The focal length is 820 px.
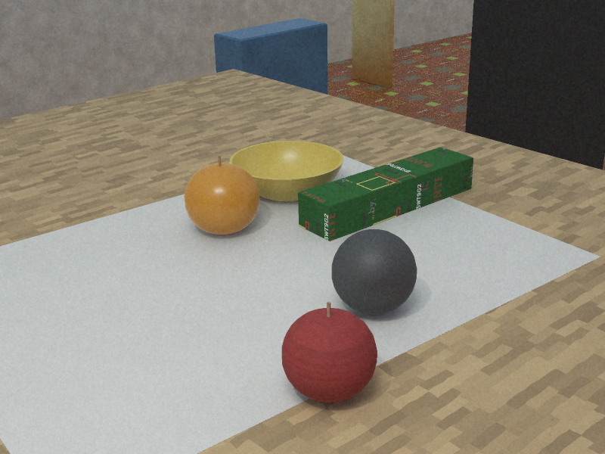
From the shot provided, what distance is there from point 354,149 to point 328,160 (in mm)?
116

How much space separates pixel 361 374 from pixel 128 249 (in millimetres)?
322

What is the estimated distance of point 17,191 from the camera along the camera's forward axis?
0.903 meters

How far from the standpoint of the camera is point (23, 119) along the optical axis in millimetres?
1152

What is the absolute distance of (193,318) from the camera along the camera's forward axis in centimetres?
64.5

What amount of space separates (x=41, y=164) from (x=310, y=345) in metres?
0.581

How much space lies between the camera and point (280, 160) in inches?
36.17

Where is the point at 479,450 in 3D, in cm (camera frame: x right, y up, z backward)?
(10.8, -13.6, -49.8)

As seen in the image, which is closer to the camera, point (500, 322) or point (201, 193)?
point (500, 322)

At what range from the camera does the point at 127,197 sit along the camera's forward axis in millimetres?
878

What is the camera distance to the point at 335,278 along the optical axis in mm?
627

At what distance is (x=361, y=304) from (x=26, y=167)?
1.730 ft

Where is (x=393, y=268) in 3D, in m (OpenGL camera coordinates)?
(0.068, -0.031, -0.609)

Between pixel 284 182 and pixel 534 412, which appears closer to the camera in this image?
pixel 534 412

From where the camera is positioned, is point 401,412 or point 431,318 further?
point 431,318

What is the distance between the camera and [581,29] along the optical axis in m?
2.282

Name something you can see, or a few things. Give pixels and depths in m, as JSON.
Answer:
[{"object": "bowl", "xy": [288, 166], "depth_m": 0.917}, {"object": "ball", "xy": [373, 272], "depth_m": 0.606}, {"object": "box", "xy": [383, 192], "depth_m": 0.793}]

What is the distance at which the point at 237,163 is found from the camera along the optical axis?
88.1 centimetres
